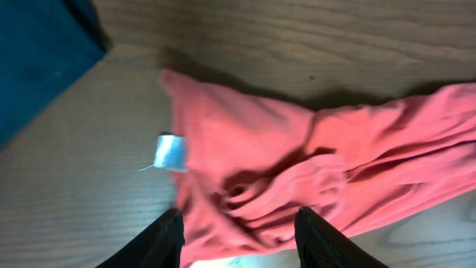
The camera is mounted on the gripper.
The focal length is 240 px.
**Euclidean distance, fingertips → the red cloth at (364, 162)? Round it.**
0.24 m

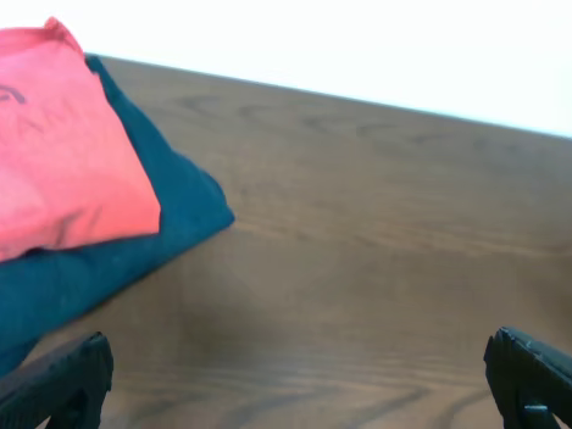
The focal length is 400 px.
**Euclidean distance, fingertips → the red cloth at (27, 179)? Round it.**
0.29 m

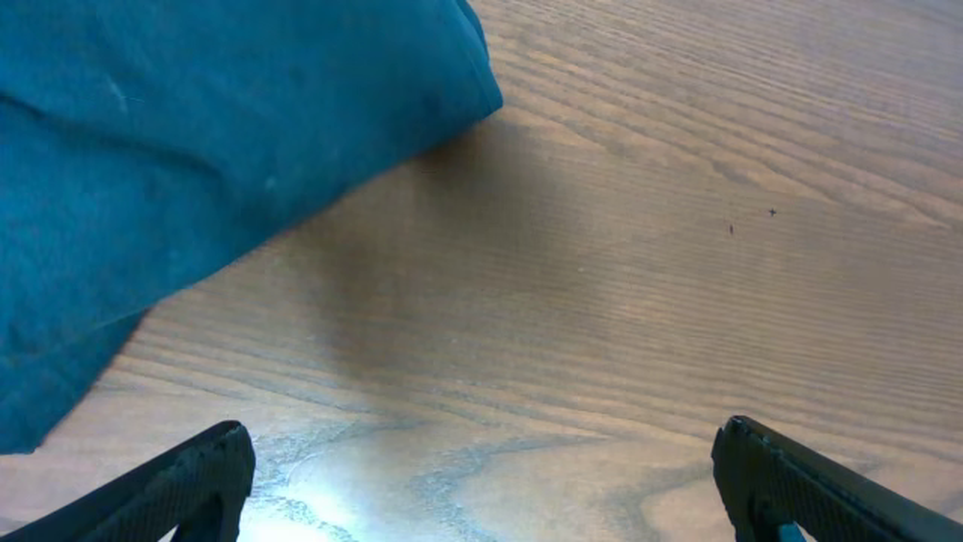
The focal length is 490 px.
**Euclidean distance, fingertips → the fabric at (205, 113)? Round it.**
0.19 m

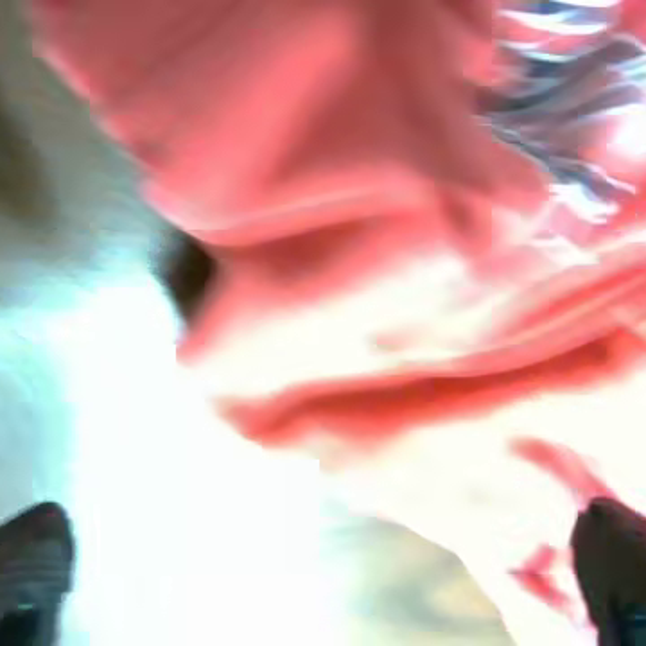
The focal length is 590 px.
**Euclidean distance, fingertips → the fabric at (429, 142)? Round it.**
0.08 m

